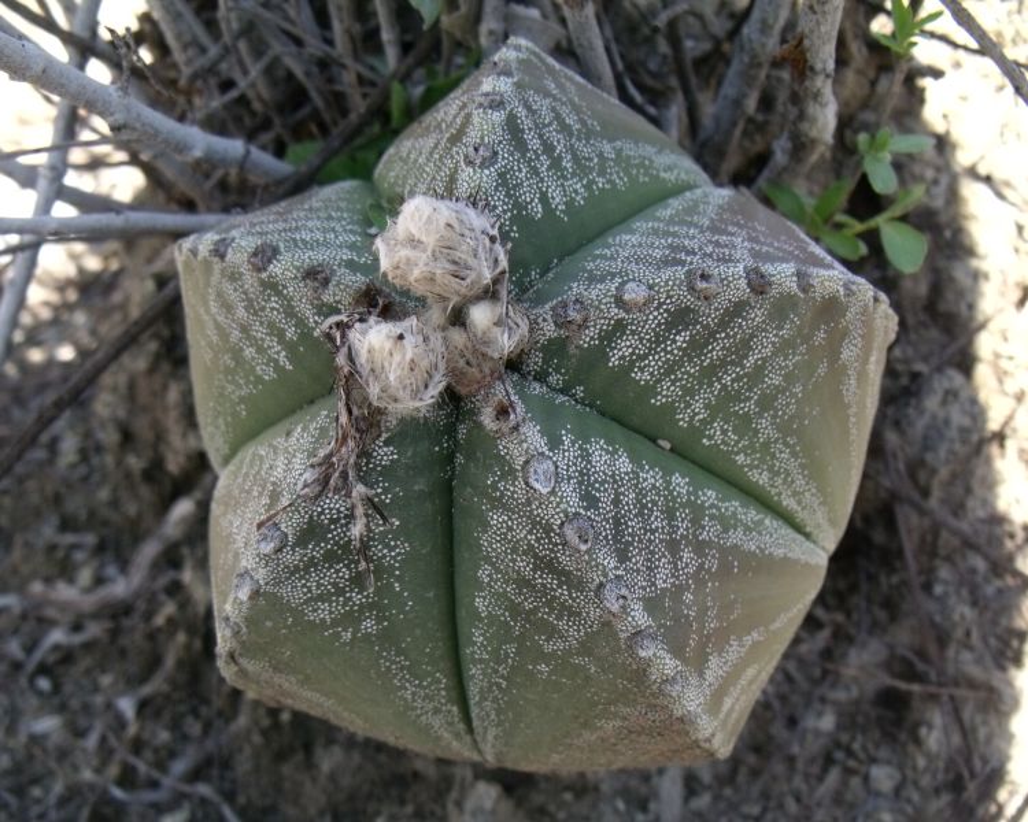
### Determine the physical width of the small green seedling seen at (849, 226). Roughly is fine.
Close to 0.03 meters.

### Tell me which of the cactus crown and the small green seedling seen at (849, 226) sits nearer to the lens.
The cactus crown, it seems.

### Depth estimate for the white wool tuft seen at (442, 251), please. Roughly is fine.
It's 0.25 meters away.

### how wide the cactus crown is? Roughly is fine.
My estimate is 0.12 meters.

